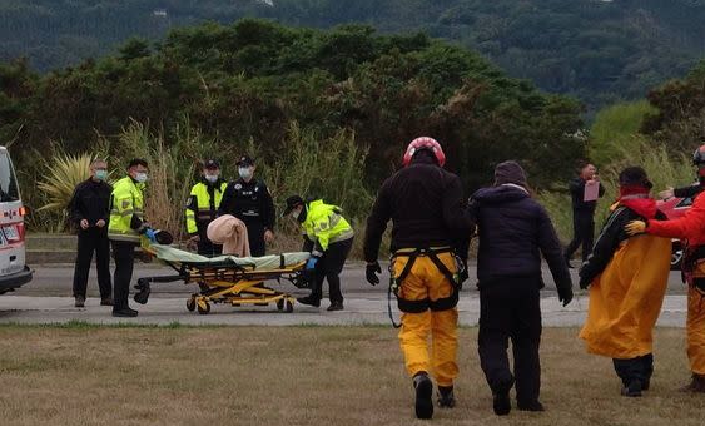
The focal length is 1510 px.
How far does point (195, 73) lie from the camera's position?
35693 mm

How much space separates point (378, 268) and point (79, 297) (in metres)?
7.30

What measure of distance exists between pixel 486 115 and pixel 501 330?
25.3 metres

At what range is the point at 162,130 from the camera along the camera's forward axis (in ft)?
94.4

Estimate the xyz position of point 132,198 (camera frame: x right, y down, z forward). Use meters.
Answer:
(-2.28, -0.15, 15.66)

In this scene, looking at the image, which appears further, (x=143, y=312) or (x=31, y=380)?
(x=143, y=312)

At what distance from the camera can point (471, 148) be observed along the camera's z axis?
108 ft

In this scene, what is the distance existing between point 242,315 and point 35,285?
5.13 metres

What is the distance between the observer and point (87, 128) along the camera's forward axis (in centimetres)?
3080

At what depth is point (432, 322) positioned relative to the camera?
9.78m

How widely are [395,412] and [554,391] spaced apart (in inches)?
56.0

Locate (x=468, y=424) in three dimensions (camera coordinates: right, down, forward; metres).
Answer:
(0.71, 1.29, 9.20)

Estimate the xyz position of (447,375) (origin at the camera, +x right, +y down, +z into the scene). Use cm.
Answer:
(62, 105, 979)

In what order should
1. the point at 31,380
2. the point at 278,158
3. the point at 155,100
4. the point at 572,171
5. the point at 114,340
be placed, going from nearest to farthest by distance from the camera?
1. the point at 31,380
2. the point at 114,340
3. the point at 278,158
4. the point at 155,100
5. the point at 572,171

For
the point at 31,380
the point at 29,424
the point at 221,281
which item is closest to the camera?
the point at 29,424

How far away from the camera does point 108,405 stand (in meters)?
9.88

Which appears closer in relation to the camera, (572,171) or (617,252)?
(617,252)

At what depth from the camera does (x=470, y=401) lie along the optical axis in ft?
33.1

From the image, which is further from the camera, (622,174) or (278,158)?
(278,158)

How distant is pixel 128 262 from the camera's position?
15.7 meters

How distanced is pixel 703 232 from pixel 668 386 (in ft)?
4.00

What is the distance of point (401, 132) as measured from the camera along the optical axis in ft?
97.4

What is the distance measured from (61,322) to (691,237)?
7237 millimetres
